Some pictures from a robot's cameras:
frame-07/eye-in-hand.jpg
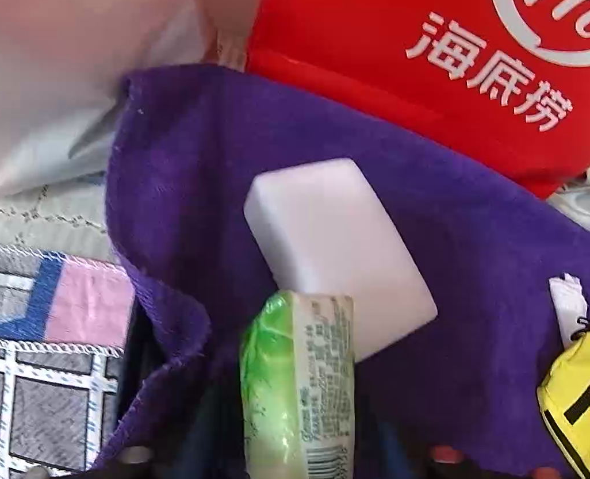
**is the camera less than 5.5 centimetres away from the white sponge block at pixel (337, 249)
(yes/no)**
no

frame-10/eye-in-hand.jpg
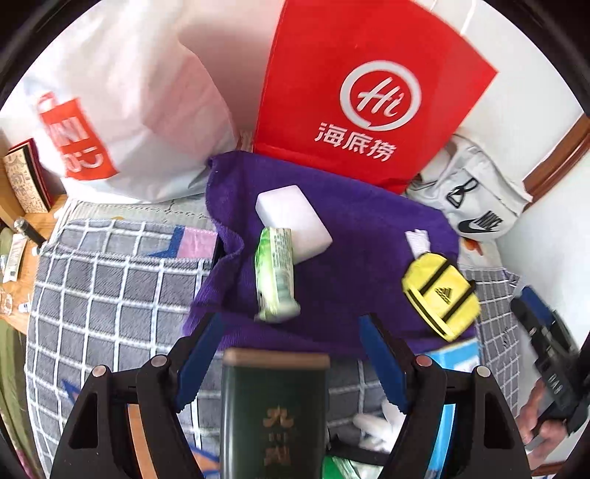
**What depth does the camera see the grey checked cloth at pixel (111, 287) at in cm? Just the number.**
18.0

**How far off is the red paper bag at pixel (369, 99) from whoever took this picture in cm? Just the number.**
17.6

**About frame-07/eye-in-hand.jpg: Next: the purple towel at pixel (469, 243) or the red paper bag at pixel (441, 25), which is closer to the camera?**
red paper bag

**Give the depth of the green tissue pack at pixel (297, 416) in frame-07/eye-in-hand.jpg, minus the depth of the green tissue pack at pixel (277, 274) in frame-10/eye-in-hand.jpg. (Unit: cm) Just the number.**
-9.6

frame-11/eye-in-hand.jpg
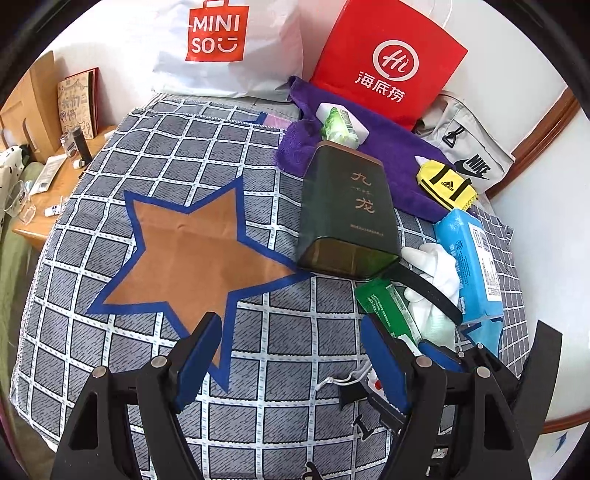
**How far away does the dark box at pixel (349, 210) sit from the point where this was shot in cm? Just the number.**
17.2

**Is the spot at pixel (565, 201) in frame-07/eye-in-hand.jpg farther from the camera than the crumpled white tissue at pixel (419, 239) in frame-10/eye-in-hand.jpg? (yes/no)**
no

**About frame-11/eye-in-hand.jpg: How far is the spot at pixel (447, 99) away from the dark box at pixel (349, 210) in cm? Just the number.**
42.9

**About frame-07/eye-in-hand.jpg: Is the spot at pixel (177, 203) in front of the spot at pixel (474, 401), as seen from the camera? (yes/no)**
yes

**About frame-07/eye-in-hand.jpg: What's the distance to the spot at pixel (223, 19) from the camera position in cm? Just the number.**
15.2

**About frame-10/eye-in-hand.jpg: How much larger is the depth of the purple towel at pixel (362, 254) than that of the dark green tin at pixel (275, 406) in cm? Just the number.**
14.0

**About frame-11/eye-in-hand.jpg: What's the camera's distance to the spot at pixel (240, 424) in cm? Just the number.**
13.7

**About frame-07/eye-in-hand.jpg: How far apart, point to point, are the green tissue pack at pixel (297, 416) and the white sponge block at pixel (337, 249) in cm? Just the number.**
6.7

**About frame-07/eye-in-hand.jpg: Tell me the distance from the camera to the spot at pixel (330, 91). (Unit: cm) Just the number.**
16.6

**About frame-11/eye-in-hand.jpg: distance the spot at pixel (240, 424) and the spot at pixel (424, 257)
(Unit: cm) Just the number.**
25.5

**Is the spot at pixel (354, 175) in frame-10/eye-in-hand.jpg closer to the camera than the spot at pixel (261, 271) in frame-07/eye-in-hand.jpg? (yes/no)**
no

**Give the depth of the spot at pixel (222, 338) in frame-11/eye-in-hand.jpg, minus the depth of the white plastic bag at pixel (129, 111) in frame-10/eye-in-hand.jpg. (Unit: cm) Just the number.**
6.6

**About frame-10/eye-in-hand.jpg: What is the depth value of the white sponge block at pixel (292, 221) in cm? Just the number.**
22.8

